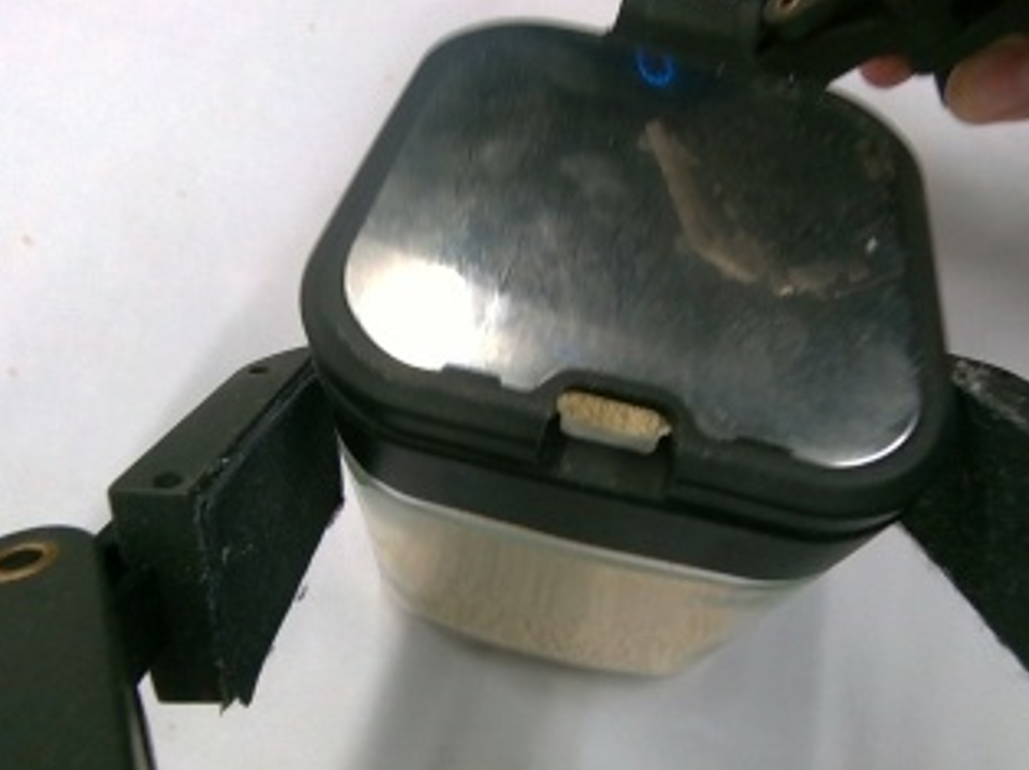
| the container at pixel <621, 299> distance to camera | 8.8 centimeters |
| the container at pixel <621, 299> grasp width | 7.4 centimeters |
